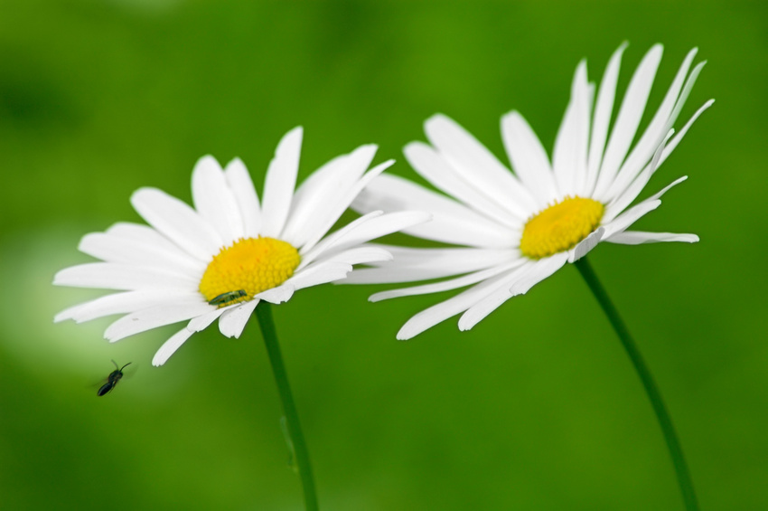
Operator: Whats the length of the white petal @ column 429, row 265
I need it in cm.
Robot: about 2.5 centimeters
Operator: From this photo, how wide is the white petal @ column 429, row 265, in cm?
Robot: about 0.4 centimeters
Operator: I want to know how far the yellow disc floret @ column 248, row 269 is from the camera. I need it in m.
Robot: about 0.150 meters
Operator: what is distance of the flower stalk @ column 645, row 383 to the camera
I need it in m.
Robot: about 0.136 meters
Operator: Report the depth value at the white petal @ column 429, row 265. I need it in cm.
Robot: about 16.3 centimeters
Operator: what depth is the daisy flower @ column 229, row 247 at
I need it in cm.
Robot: about 16.0 centimeters
